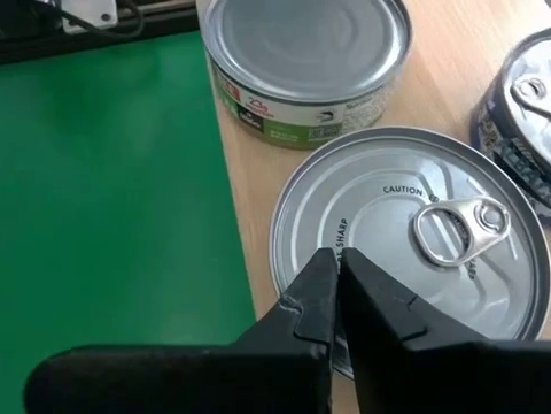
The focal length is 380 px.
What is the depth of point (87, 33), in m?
0.361
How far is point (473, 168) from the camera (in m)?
0.129
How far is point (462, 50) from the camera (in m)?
0.194
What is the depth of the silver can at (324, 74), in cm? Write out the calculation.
Actual size ~ 7.0 cm
Opposite edges: (214, 74), (397, 74)
Apparent size = 397 - 214 = 183 px
Distance = focal length * actual size / apparent size = 380 * 7.0 / 183 = 14.5 cm
